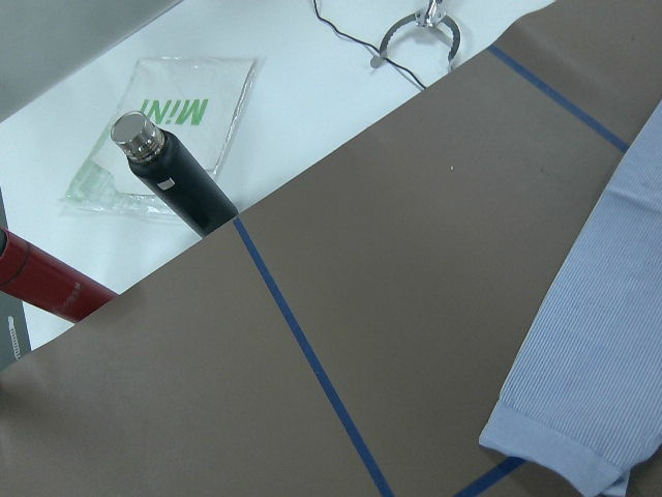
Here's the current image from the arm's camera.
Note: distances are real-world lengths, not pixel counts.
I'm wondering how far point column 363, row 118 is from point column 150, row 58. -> ~20.7 inches
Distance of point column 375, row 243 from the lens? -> ~21.7 inches
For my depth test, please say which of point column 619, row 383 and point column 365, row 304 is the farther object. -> point column 365, row 304
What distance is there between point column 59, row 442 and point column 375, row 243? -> ~16.8 inches
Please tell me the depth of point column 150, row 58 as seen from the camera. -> ~39.7 inches
